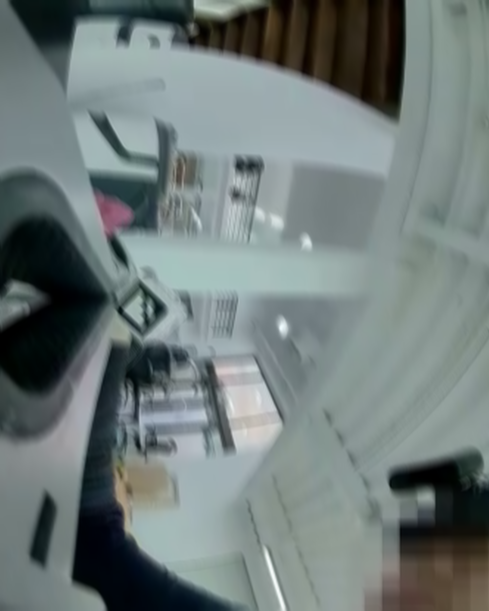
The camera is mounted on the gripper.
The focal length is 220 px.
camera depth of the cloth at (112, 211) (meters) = 0.26
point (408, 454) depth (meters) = 1.26
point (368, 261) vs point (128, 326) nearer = point (128, 326)
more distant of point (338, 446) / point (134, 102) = point (338, 446)
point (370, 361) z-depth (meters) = 1.72
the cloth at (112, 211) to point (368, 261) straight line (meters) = 1.36
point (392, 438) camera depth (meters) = 1.42
